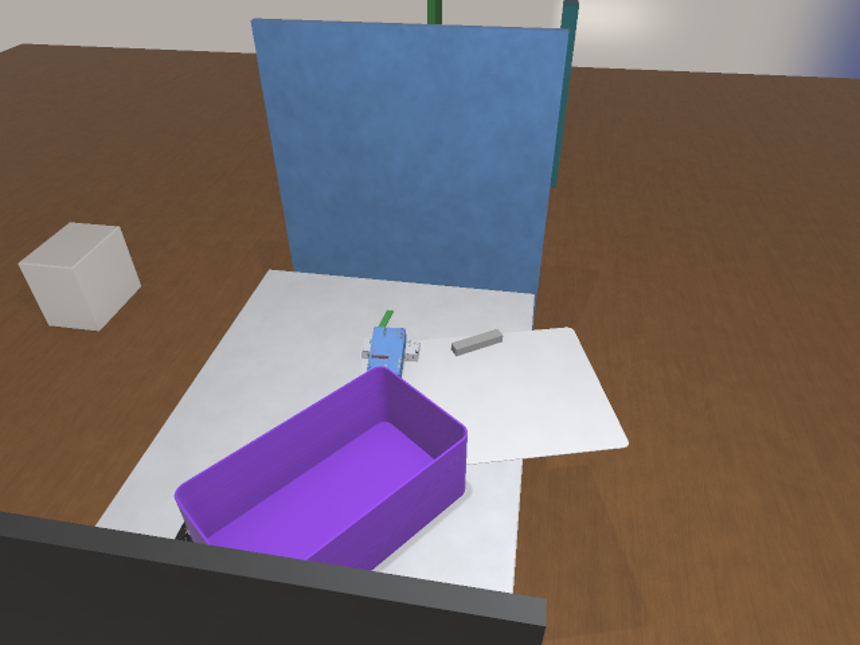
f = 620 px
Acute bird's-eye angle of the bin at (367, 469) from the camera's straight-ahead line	47°
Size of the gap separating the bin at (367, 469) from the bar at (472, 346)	210 millimeters
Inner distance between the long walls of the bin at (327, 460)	200 millimeters
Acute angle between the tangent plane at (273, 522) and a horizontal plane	0°
